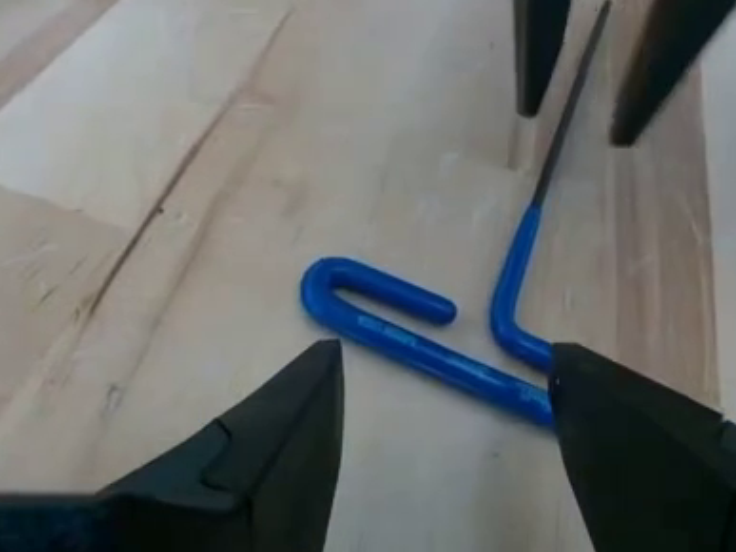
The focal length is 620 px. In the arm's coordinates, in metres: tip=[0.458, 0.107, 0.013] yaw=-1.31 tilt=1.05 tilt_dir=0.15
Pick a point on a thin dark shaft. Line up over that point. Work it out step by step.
Thin dark shaft: pixel (601, 18)
Where the gripper would land: (428, 411)
Gap right in the picture ~ 0.069 m
Gap up in the picture ~ 0.157 m
Picture right, in the arm's axes = (cos(yaw), sin(yaw)) = (cos(-1.31), sin(-1.31)) = (0.258, -0.966)
Picture up, in the arm's axes = (-sin(yaw), cos(yaw)) = (0.966, 0.258)
Move = gap right * picture right + gap up * picture up = 0.069 * (0.258, -0.966) + 0.157 * (0.966, 0.258) = (0.169, -0.026) m
Target = tip + move = (0.458, 0.107) + (0.169, -0.026) = (0.627, 0.081) m
Length of the move = sqrt(0.169**2 + (-0.026)**2) = 0.171 m
Lined up before the move (within 0.02 m)? 0.171 >= 0.02, so no
